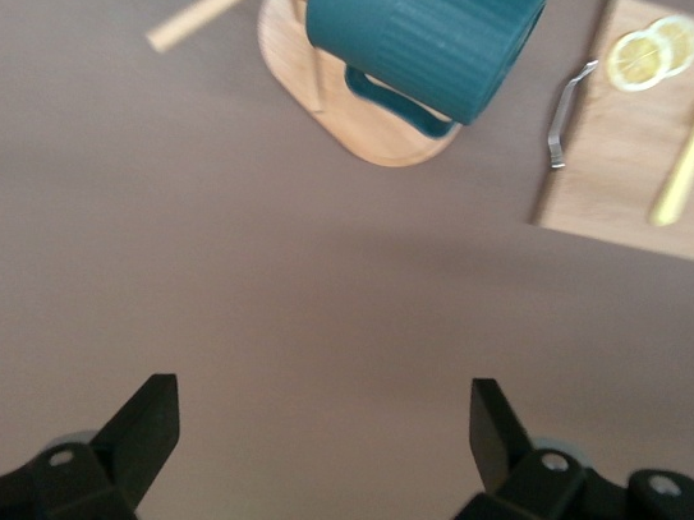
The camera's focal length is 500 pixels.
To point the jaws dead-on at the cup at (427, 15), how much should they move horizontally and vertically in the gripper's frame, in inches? Shift 1.6in to the right and 5.8in up.
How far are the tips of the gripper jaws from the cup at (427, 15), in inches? It measures 6.5in.
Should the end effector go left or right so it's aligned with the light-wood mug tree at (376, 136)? For the light-wood mug tree at (376, 136), it's right.
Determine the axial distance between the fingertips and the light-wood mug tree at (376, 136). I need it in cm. Approximately 34.3cm.
